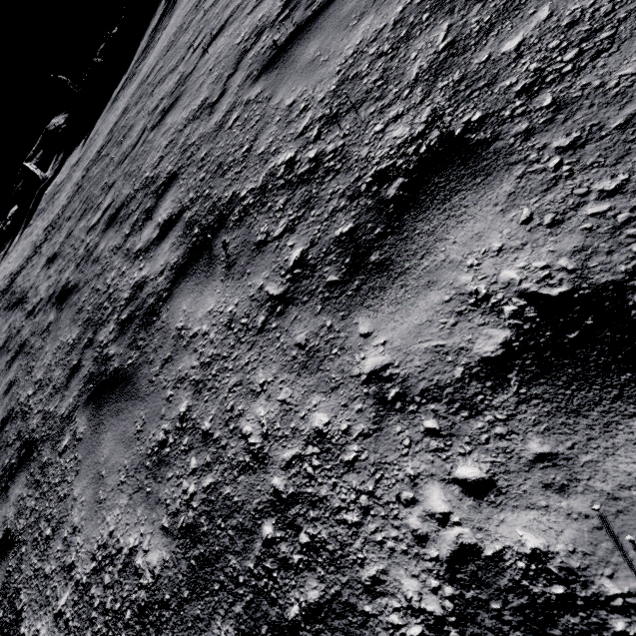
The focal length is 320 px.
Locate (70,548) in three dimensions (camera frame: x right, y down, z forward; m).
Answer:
(-2.02, 1.89, 2.61)

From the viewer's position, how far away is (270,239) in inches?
91.2

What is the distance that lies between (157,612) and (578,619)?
197 cm

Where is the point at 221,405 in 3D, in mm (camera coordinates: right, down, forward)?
(-600, 546, 1985)

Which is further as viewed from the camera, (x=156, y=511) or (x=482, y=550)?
(x=156, y=511)

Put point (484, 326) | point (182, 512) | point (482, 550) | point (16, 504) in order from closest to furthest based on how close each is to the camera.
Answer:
point (482, 550)
point (484, 326)
point (182, 512)
point (16, 504)

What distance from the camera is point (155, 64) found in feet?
39.1

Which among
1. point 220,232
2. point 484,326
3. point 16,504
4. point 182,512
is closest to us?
point 484,326

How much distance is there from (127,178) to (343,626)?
779cm

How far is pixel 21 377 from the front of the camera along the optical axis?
20.2ft

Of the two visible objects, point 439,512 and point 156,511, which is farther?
point 156,511

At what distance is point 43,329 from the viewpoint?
6.44 meters

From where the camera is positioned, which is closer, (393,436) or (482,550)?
(482,550)

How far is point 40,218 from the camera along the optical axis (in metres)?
23.3

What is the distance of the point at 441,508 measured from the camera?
1057mm

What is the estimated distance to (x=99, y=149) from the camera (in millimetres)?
14932

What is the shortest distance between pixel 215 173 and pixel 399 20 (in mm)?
2168

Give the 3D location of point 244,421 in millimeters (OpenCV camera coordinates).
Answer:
(-416, 586, 1803)

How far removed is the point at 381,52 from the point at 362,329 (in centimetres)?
209

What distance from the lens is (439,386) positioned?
3.93ft

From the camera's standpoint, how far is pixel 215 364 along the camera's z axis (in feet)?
7.17

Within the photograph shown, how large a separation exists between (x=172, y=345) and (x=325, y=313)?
5.33ft

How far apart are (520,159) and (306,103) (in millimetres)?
2050
